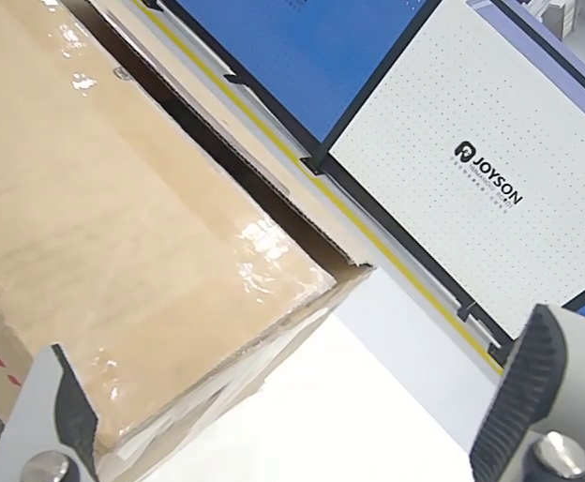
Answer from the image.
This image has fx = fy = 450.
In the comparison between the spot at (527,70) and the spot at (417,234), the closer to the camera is the spot at (527,70).
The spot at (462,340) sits two hundred twenty-two centimetres from the camera.
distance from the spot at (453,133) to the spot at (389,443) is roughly two hundred thirteen centimetres
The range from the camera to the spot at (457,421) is one hundred seventy-one centimetres.
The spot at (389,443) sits forty-five centimetres from the camera.
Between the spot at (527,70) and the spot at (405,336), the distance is one hundred thirty-six centimetres.
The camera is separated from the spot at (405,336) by one hundred ninety-three centimetres.
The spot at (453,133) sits two hundred thirty-three centimetres from the camera.
